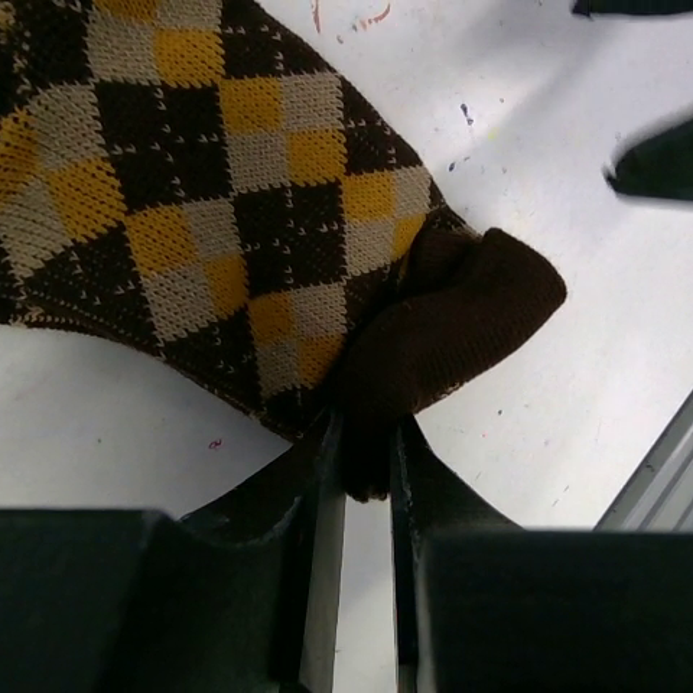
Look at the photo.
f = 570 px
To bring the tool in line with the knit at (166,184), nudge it left.
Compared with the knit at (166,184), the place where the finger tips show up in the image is lower.
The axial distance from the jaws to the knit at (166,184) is 1.2cm.
